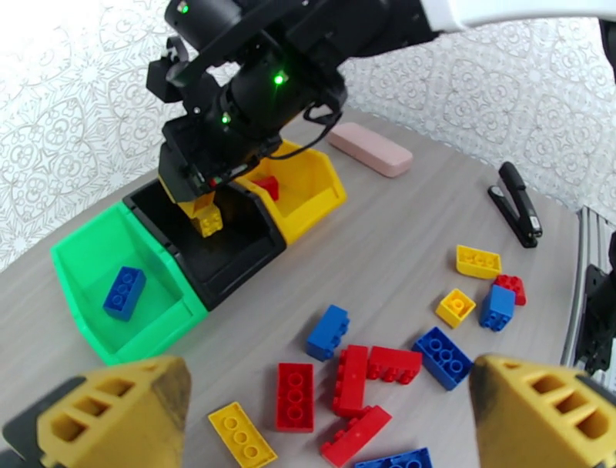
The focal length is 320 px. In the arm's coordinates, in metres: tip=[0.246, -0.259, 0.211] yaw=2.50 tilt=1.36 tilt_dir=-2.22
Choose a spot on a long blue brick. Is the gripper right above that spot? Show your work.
Long blue brick: at (323, 340)
Going straight down, the gripper lands at: (313, 460)
Offset right in the image ≈ 0.007 m
Offset up in the image ≈ 0.110 m
Image right, in the arm's axes = (cos(yaw), sin(yaw)) = (cos(2.50), sin(2.50)) = (-0.801, 0.598)
Image up, in the arm's axes = (-sin(yaw), cos(yaw)) = (-0.598, -0.801)
Move = offset right × image right + offset up × image up = 0.007 × (-0.801, 0.598) + 0.110 × (-0.598, -0.801) = (-0.071, -0.084) m
Goal = tip + move = (0.246, -0.259) + (-0.071, -0.084) = (0.175, -0.343) m
Length of the move = √((-0.071)² + (-0.084)²) = 0.110 m
Lined up (within 0.02 m)? 0.110 ≥ 0.02, so no
